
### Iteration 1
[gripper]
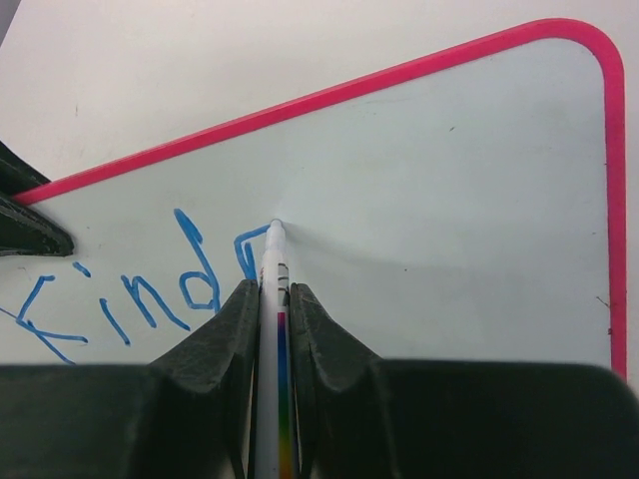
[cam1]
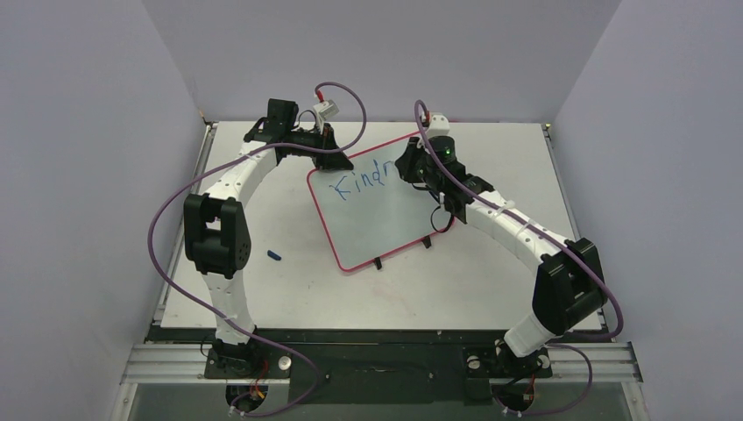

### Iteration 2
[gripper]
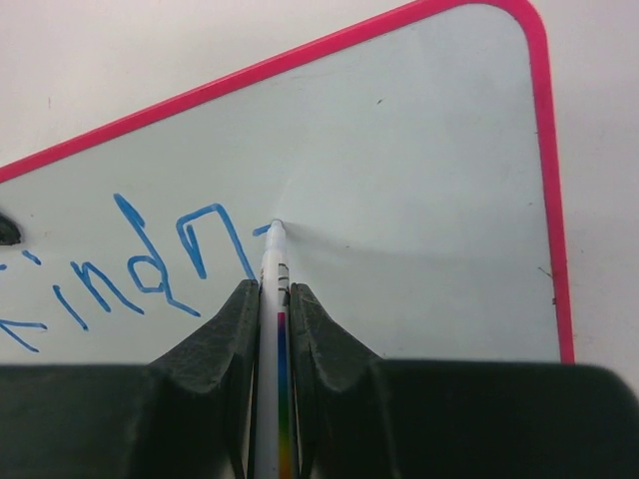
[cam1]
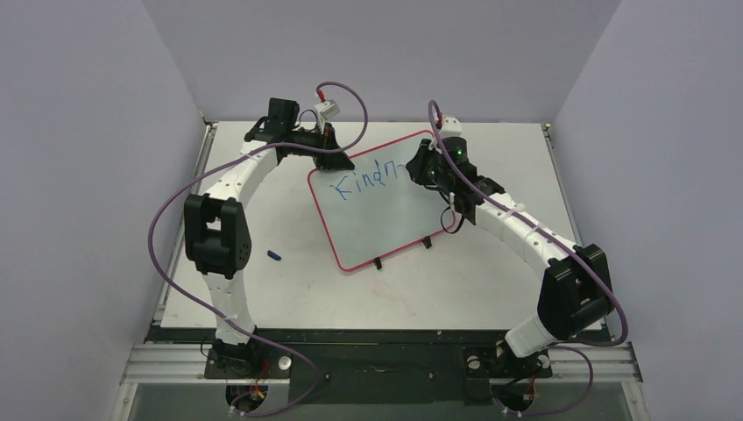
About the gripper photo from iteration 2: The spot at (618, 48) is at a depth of 34.2 cm.
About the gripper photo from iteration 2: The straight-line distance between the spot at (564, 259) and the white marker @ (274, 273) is 12.7 cm.
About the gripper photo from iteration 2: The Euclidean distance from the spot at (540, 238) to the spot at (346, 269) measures 8.1 cm.
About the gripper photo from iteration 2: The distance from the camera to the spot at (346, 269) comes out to 19.8 cm.
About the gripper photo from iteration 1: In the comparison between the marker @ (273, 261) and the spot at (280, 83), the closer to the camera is the marker @ (273, 261).
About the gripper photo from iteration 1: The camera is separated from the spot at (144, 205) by 18.5 cm.
